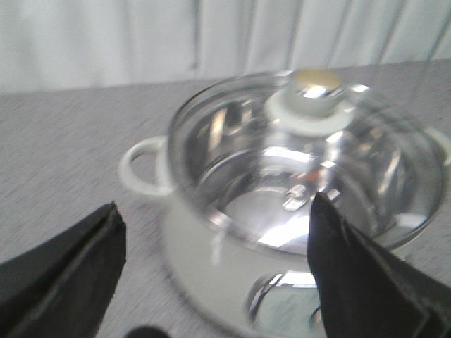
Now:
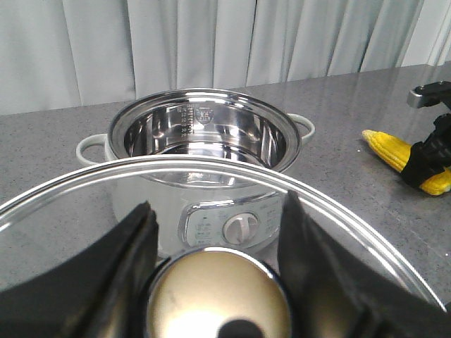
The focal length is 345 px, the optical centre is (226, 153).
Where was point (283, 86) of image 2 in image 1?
[376, 70]
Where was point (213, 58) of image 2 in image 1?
[293, 33]
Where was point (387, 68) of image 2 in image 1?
out of view
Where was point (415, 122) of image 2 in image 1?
out of view
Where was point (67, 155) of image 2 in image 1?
[117, 146]
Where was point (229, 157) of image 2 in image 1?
[316, 172]
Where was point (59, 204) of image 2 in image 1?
hidden
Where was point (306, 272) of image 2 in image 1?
on the gripper
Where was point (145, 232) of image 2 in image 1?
on the gripper
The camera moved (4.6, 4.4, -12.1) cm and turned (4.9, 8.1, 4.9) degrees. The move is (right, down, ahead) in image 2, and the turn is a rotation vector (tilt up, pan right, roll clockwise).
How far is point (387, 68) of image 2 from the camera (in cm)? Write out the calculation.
Same point in image 1: out of view, so can't triangulate
Depth by eye: about 108.2 cm
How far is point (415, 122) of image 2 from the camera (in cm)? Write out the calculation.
Same point in image 1: out of view, so can't triangulate
Depth by eye: about 78.3 cm
